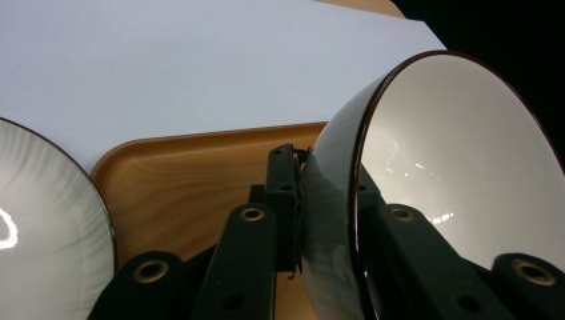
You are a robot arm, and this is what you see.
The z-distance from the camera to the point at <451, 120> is 162 millimeters.
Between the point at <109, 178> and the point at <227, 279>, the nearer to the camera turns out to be the point at <227, 279>.
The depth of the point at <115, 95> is 212 millimeters.
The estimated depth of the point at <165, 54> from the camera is 254 millimeters.
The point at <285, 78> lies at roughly 306 millimeters from the camera.
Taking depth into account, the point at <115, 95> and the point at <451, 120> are 226 millimeters apart.
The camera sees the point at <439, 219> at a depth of 174 millimeters.
